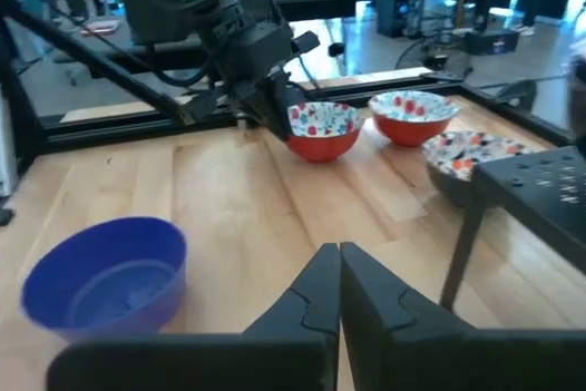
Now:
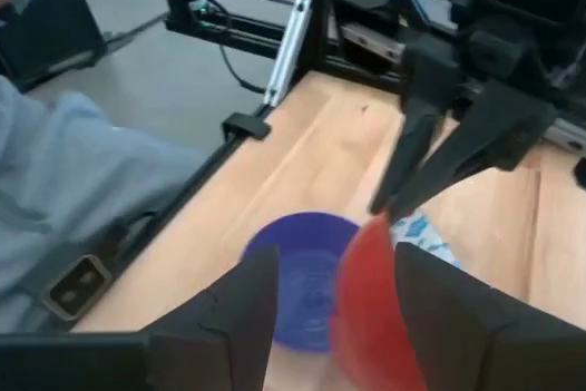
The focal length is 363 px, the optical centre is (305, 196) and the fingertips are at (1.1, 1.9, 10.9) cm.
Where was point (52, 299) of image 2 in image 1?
out of view
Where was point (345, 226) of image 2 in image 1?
[132, 223]
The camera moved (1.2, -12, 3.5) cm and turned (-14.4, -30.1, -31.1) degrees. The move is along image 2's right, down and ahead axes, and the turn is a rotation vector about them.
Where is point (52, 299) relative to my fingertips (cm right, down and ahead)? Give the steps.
In image 1: out of view, so can't triangulate
Estimated depth: about 26.1 cm
Right of the camera = (x - centre x) * depth / focal length = (52 - 305) * 26.1 / 363 = -18.2 cm
Down from the camera = (y - centre y) * depth / focal length = (299 - 196) * 26.1 / 363 = 7.4 cm
From the fingertips = (right, down, depth) - fingertips = (-18.2, 7.4, 26.1) - (1.1, 1.9, 10.9) = (-19.3, 5.5, 15.2) cm
Is that point where the fingertips would close? no
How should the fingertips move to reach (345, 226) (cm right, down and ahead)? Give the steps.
In image 1: (132, 223)
Lens distortion: small
Corrected for the turn = (132, 223) rotated by (14.4, 30.1, 31.1) degrees = (359, 96)
Parallax in y = 96 - 226 = -130 px
Pixels from centre = 96 - 196 = -100 px
Depth = (focal length * move down - pixels from centre * move ahead) / parallax = (363 * (-12) - (-100) * 3.5) / (-130) = (-4356 - (-350)) / (-130) = -4006 / (-130) = 30.8 cm
Right of the camera = (x - centre x) * depth / focal length = (345 - 305) * 30.8 / 363 = 3.4 cm
Down from the camera = (y - centre y) * depth / focal length = (226 - 196) * 30.8 / 363 = 2.5 cm
From the fingertips = (right, down, depth) - fingertips = (3.4, 2.5, 30.8) - (1.1, 1.9, 10.9) = (2.3, 0.6, 19.9) cm
Is that point where the fingertips would close? no
